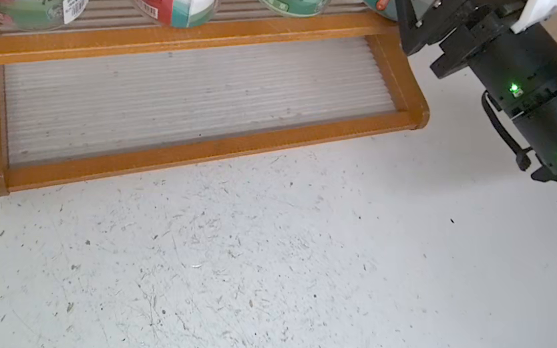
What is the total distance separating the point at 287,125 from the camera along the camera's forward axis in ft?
1.77

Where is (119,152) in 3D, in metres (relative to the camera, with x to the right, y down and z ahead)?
(-0.169, -0.022, 0.456)

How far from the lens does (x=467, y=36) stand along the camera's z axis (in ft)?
1.20

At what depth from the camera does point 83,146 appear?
17.50 inches

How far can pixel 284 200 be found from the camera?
19.78 inches

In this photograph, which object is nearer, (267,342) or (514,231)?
(267,342)

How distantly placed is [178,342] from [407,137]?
360mm

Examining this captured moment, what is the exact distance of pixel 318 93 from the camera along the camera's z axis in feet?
1.88

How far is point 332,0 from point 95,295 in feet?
1.09

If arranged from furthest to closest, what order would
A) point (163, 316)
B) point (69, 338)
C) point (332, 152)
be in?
point (332, 152) → point (163, 316) → point (69, 338)

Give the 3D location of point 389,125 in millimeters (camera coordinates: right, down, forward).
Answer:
(130, -58, 565)

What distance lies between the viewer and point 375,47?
0.63m

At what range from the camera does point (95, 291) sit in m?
0.40

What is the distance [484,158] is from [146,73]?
17.39 inches

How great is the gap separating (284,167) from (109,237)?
0.668ft

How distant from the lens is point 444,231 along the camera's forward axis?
0.56 metres

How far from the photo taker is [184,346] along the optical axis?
41.7cm

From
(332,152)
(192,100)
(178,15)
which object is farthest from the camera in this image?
(332,152)

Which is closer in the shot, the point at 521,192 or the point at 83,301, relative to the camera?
the point at 83,301

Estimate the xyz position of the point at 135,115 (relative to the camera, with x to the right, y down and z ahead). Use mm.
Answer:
(-160, -61, 476)

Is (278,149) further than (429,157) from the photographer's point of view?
No

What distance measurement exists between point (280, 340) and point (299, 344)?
0.02 meters

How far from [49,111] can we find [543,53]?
0.45 meters
